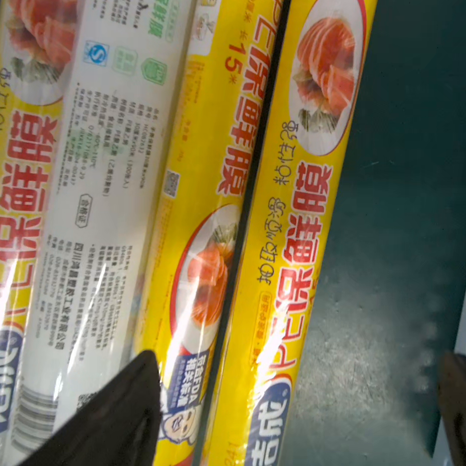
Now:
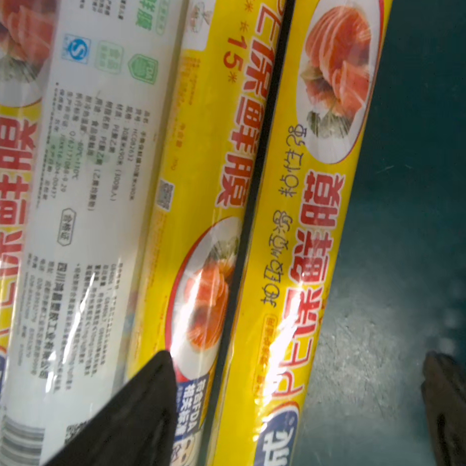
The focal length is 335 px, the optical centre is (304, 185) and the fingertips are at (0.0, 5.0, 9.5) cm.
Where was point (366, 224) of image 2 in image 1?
[354, 215]
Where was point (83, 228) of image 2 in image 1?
[98, 212]
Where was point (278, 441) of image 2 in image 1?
[273, 411]
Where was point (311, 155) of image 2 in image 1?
[302, 148]
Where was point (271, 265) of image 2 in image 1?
[267, 247]
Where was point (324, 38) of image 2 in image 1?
[314, 45]
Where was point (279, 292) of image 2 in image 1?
[273, 271]
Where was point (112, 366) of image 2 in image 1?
[120, 343]
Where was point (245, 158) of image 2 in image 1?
[243, 151]
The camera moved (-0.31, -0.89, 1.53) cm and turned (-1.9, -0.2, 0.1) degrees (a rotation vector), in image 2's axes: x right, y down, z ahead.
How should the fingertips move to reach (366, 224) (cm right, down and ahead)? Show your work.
In image 1: (354, 215)
Lens distortion: small
Without the rotation = (354, 215) rotated by (1.9, 0.2, -0.1) degrees = (355, 204)
Shift in y = 204 - 224 = -20 px
Pixels from centre = 204 - 185 = 19 px
Depth = (focal length * move down - pixels from centre * move ahead) / shift = (335 * (-0.89) - 19 * 1.53) / (-20) = (-298.15 - 29.07) / (-20) = -327.22 / (-20) = 16.4 cm
Right of the camera = (x - centre x) * depth / focal length = (366 - 304) * 16.4 / 335 = 3.0 cm
Down from the camera = (y - centre y) * depth / focal length = (224 - 185) * 16.4 / 335 = 1.9 cm
Offset = (right, down, depth) - fingertips = (3.0, 1.9, 16.4) - (0.0, 5.0, 9.5) = (3.0, -3.1, 6.9) cm
Is that point where the fingertips would close? no
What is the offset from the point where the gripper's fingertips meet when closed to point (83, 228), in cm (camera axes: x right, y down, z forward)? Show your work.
In image 1: (98, 212)
Lens distortion: small
Without the rotation = (98, 212) rotated by (1.9, 0.2, -0.1) degrees = (100, 201)
Shift in y = 201 - 228 = -27 px
Pixels from centre = 201 - 185 = 16 px
Depth = (focal length * move down - pixels from centre * move ahead) / shift = (335 * (-0.89) - 16 * 1.53) / (-27) = (-298.15 - 24.48) / (-27) = -322.63 / (-27) = 11.9 cm
Right of the camera = (x - centre x) * depth / focal length = (83 - 304) * 11.9 / 335 = -7.9 cm
Down from the camera = (y - centre y) * depth / focal length = (228 - 185) * 11.9 / 335 = 1.5 cm
Offset = (right, down, depth) - fingertips = (-7.9, 1.5, 11.9) - (0.0, 5.0, 9.5) = (-7.9, -3.5, 2.4) cm
Is that point where the fingertips would close? no
